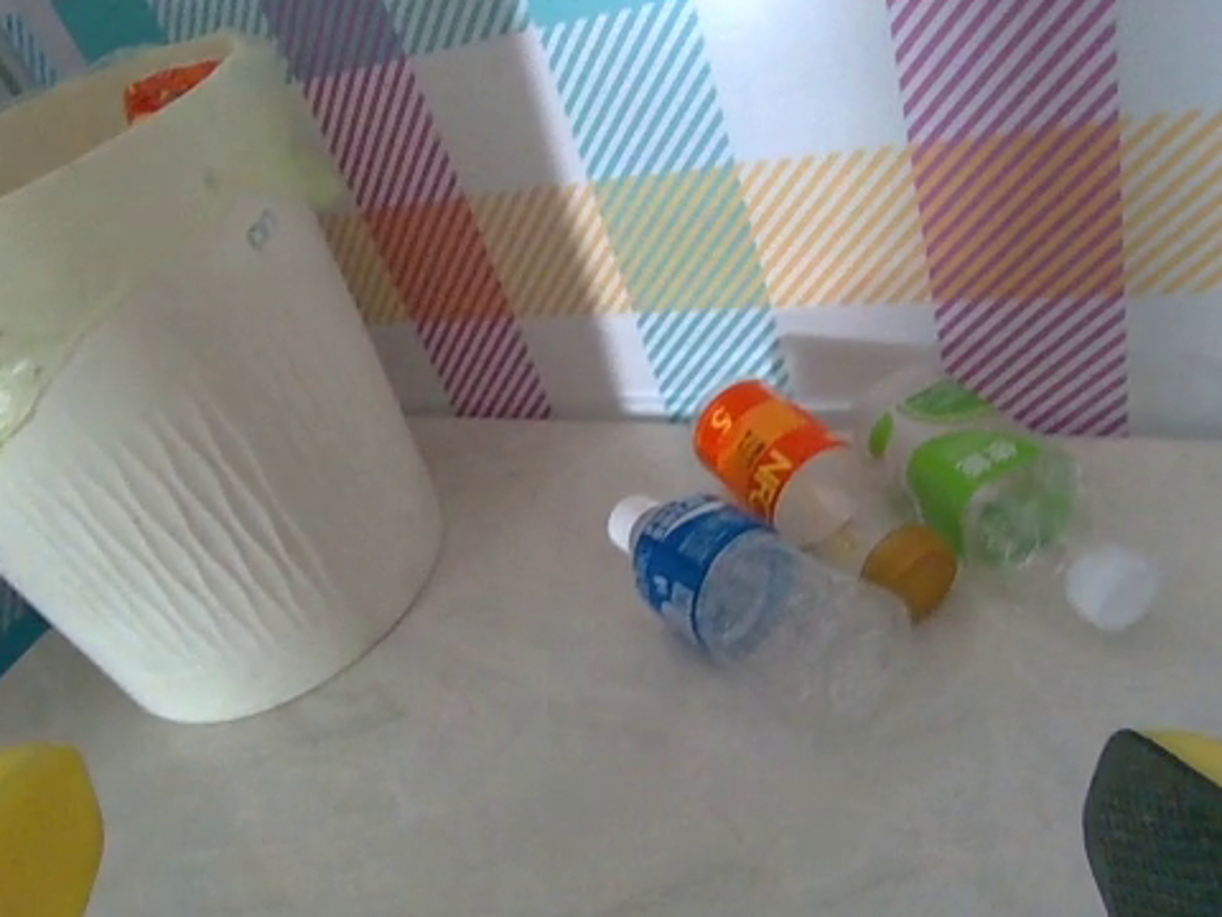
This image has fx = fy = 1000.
Grasp planning: width of the loose white cap?
A: 3.6 centimeters
B: 2.4 centimeters
A

What depth would a depth sensor at the camera report for the loose white cap?
A: 39.1 centimeters
B: 27.5 centimeters
A

